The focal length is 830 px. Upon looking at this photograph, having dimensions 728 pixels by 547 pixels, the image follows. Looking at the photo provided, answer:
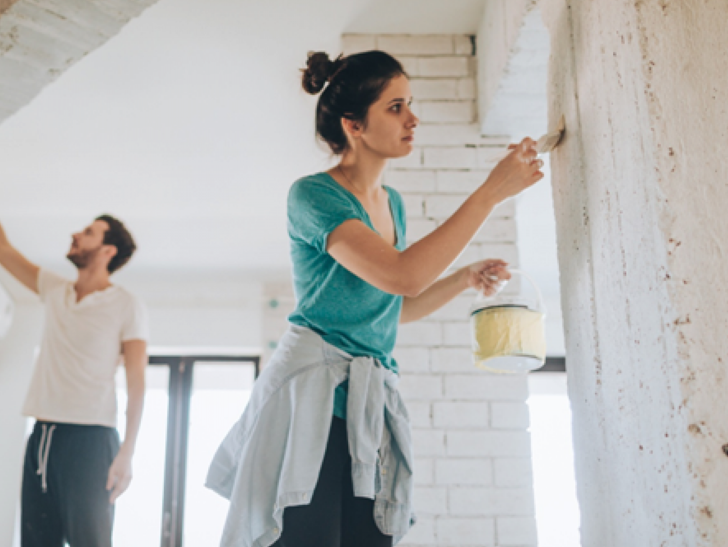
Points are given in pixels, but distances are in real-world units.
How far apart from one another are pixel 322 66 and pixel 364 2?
1.34 meters

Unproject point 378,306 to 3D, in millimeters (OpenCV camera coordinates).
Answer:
(24, 57, 1432)

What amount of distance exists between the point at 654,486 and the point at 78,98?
296 cm

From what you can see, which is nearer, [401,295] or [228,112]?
[401,295]

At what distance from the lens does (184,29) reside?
9.75 ft

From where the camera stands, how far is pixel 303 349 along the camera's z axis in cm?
135

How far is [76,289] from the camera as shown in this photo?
2747 mm

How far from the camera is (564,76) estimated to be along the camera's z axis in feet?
5.04

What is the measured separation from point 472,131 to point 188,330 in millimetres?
2795

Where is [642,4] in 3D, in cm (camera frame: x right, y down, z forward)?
(40, -38, 123)

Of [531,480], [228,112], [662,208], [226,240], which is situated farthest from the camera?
[226,240]

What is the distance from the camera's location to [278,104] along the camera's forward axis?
3508 millimetres

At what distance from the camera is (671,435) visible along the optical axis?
105 centimetres

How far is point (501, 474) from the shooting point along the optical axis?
248 cm

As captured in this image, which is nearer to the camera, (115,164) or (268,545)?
(268,545)

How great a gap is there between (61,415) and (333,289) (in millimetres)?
1326

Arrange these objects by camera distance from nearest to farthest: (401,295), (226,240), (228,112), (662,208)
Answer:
(662,208) → (401,295) → (228,112) → (226,240)

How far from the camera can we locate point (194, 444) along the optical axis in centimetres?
499

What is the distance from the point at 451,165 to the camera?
279 cm

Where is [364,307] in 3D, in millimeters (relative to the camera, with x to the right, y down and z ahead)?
(1, 57, 1412)

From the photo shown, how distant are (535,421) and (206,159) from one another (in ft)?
9.42

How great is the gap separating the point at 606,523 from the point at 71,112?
2.97m

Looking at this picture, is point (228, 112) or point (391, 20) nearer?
point (391, 20)
